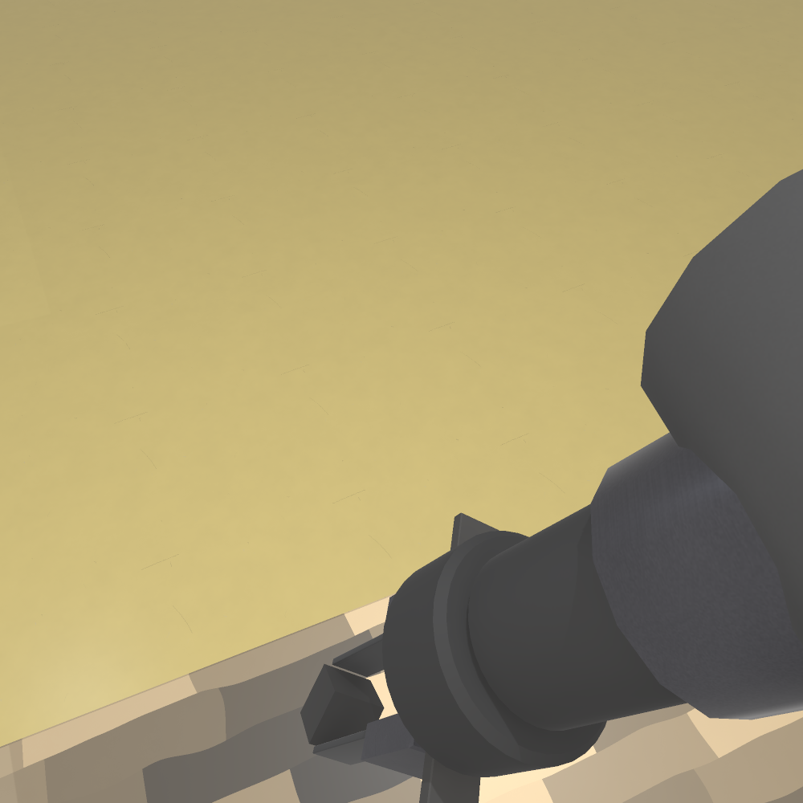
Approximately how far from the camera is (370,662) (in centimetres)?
32.8

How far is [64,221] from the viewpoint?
2091mm

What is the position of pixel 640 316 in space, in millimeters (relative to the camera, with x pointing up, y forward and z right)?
(222, 1810, 626)

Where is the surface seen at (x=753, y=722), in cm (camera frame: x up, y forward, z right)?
(-23.3, 50.3, 25.6)

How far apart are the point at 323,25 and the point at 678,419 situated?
10.862 ft

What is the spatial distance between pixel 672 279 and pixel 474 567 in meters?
1.868

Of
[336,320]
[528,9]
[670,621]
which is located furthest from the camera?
[528,9]

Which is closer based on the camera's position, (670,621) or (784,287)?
(784,287)

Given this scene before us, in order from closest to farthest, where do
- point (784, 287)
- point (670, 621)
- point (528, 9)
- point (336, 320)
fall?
1. point (784, 287)
2. point (670, 621)
3. point (336, 320)
4. point (528, 9)

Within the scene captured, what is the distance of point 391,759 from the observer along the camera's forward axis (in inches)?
9.93

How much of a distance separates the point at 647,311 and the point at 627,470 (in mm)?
1771

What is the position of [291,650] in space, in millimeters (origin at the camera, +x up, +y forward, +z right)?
(-194, 538, -86)

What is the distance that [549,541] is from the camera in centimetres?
19.8

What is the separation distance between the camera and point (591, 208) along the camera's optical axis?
212.2 cm

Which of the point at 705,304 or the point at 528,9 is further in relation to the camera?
the point at 528,9

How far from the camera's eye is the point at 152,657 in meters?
1.242

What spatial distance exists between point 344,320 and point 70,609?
3.014ft

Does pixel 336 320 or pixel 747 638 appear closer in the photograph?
pixel 747 638

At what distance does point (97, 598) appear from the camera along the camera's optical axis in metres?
1.314

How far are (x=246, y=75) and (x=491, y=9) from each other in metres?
1.196

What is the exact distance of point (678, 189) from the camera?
2185 millimetres

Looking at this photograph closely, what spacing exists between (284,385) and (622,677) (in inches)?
60.20

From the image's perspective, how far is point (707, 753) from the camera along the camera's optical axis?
1.606 feet
